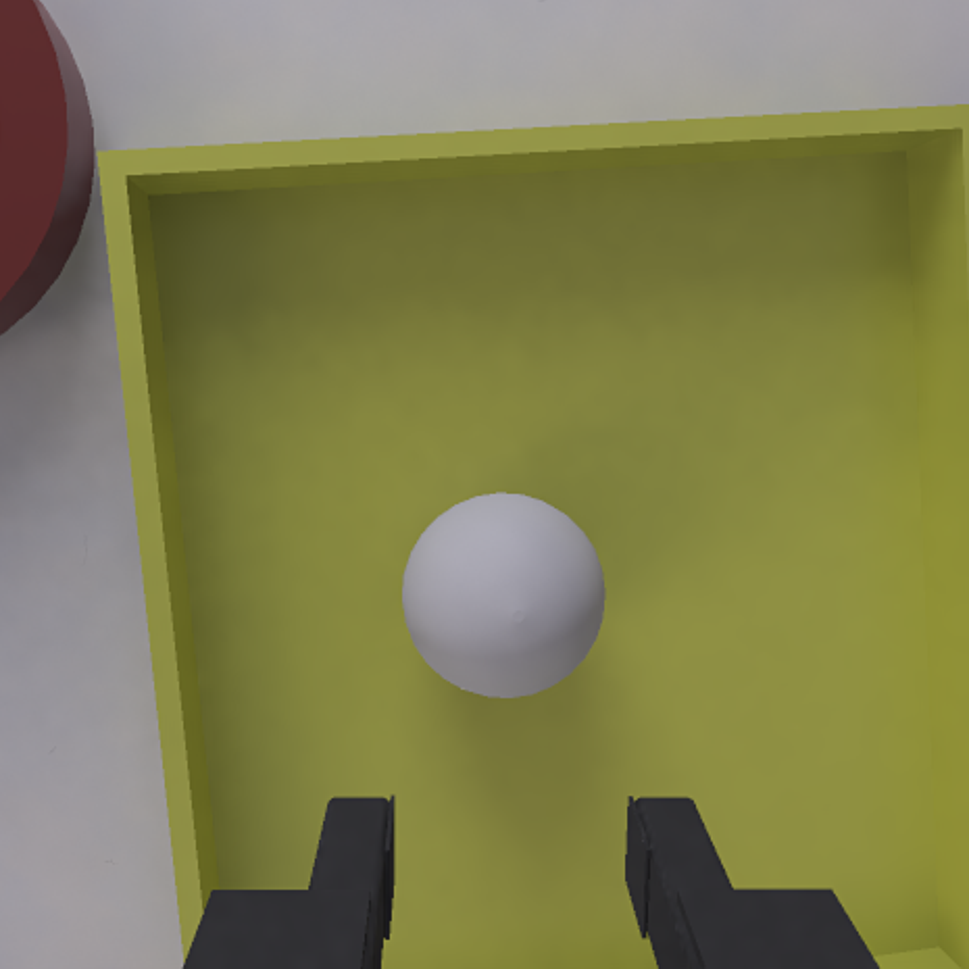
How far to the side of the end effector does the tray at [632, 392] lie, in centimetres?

3.5 cm to the right.

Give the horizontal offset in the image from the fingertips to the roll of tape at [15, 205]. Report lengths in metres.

0.098 m to the left.

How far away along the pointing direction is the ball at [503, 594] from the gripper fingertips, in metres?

0.063 m.

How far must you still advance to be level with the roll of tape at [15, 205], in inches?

3.4 in.

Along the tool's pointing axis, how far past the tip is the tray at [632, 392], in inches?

4.5 in.

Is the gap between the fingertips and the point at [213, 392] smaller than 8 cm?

Nope.

